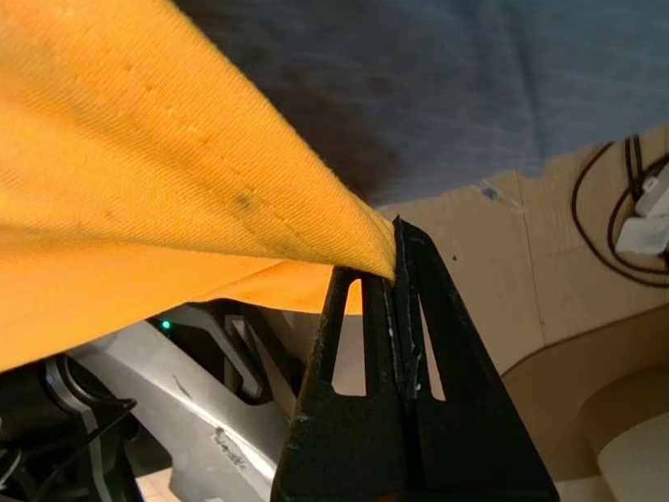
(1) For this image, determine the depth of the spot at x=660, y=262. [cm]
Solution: 85.8 cm.
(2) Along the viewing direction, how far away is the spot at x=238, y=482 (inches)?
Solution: 28.1 in.
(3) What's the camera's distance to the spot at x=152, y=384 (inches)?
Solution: 24.4 in.
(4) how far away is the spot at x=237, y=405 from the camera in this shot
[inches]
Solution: 26.0 in.
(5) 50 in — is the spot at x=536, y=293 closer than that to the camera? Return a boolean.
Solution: True
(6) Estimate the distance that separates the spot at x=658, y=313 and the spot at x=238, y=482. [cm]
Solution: 74.7 cm.
